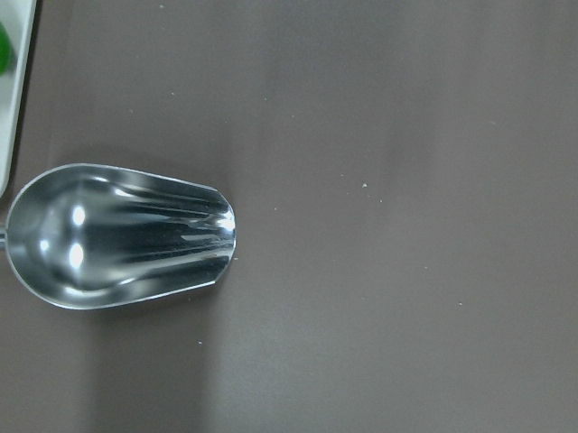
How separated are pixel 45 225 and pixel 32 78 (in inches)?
4.53

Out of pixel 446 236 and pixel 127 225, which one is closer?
pixel 127 225

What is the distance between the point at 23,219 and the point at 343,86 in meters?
0.244

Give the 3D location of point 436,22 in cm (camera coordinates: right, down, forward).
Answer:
(11.2, -14.8, 31.9)

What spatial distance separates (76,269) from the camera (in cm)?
29.6

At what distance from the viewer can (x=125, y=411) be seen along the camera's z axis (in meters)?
0.329

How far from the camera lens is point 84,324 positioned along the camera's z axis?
324mm

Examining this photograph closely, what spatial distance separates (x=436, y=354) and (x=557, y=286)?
0.365ft

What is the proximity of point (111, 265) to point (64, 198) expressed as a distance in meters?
0.057

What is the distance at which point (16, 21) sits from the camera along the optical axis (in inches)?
12.08

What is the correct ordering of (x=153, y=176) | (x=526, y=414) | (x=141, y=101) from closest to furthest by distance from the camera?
(x=153, y=176), (x=141, y=101), (x=526, y=414)

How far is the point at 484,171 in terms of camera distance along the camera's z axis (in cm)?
32.7

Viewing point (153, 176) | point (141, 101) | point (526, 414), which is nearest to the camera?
point (153, 176)

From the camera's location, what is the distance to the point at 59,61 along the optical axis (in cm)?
31.2

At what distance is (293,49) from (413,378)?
0.275 meters

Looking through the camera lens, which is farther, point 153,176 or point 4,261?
point 4,261

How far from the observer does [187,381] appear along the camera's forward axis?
12.97 inches

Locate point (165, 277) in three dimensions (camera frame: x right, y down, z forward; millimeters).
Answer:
(-90, 45, 304)

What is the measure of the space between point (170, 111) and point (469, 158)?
233 millimetres

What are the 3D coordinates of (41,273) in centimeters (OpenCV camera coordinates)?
(-16.9, 4.0, 28.3)

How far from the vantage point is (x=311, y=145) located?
321 millimetres

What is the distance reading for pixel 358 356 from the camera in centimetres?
33.2
